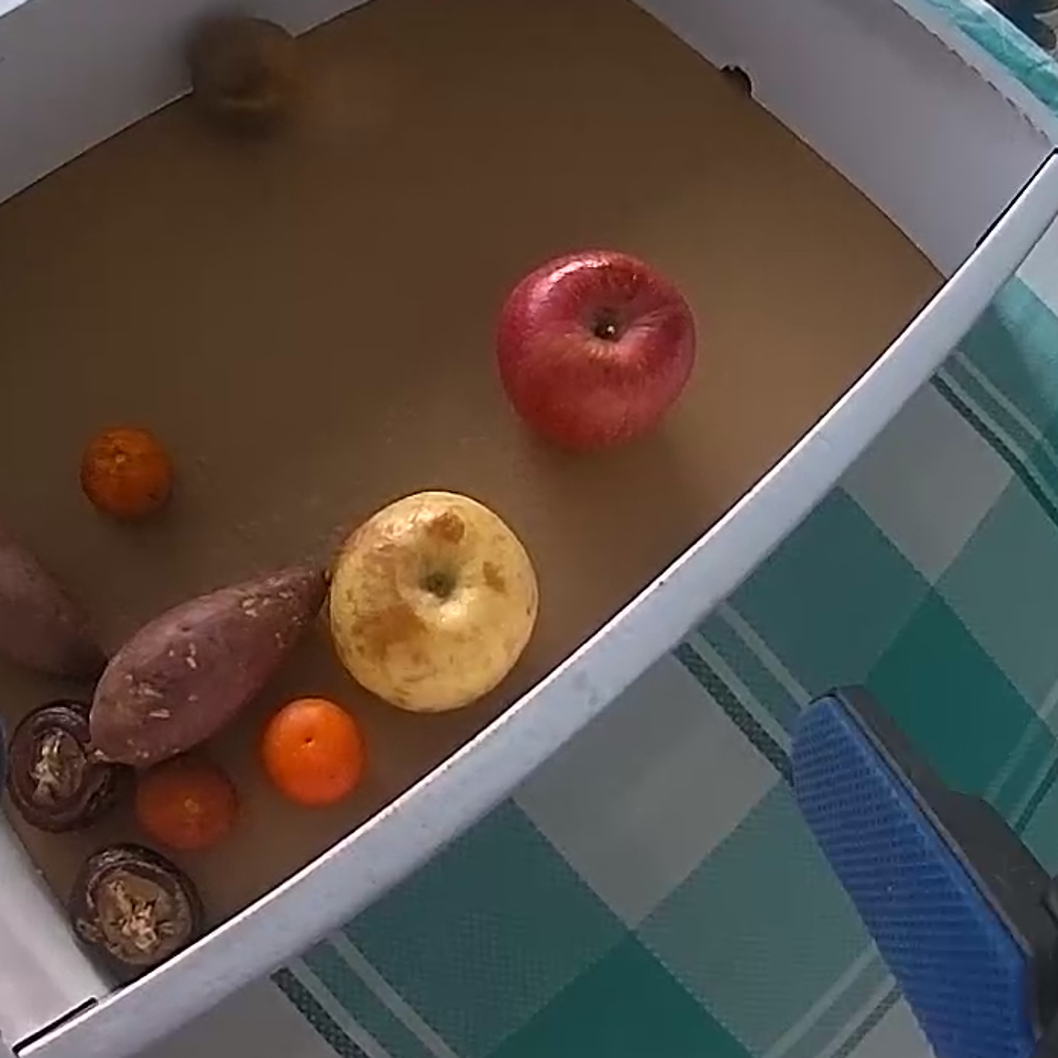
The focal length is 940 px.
- If the centre marker had to be moved to sit on the brownish fruit at (245, 69), should the marker go right or left?
- Left
- One person says the brownish fruit at (245, 69) is left of the yellow apple at (431, 618) in the camera view; another says right. Which word did the mistaken person use: right or left?
- Right
- If this photo were printed as a transparency, would the white box at (818, 472) appear on the right or left when viewed face-down?
- Left
- If I push the white box at (818, 472) from its right side, will it move toward the centre or away from the centre of the photo?
- Toward the centre
